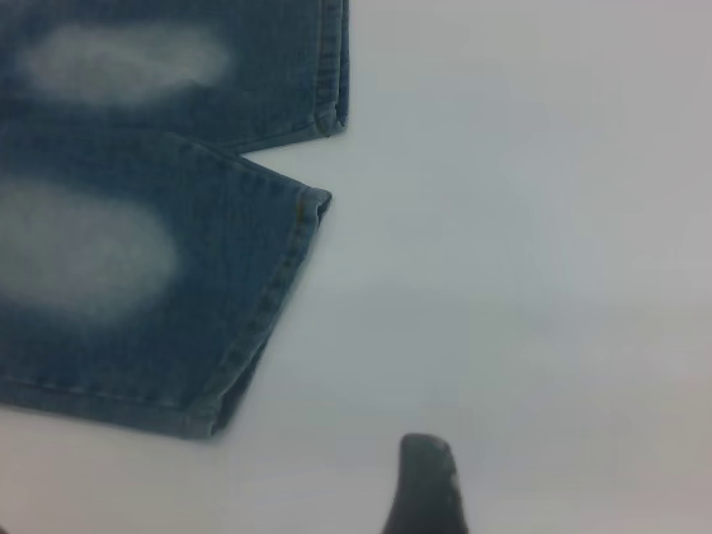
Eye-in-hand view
For this image, determine the depth of the spot at column 388, row 52. No need to be exact.

About 59 centimetres.

Is the separation between the spot at column 161, row 33 and the camera under 30 centimetres? Write 1 for yes and 0 for no.

0

Next: the spot at column 356, row 209 or the spot at column 536, row 417, which is closer to the camera?

The spot at column 536, row 417, I think.

